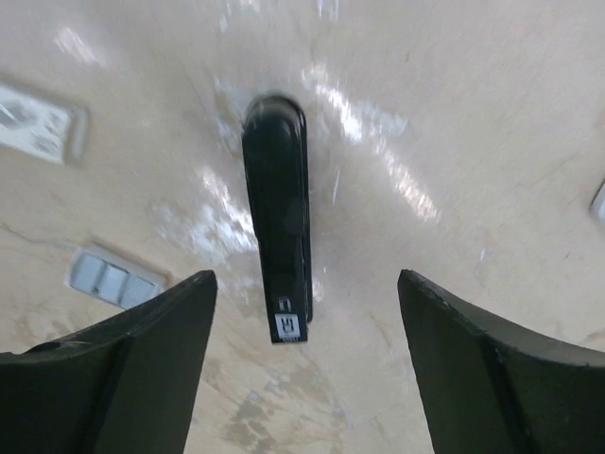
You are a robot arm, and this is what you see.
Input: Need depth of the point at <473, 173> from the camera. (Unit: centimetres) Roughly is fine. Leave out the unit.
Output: 24
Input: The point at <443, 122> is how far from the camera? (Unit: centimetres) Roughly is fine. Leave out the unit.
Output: 23
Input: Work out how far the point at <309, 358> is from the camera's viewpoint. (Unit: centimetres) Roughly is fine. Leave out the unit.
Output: 28
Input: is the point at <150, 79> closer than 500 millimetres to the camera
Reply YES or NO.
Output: YES
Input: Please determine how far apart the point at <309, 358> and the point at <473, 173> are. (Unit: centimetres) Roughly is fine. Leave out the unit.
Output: 18
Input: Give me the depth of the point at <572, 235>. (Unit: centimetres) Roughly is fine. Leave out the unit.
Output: 26
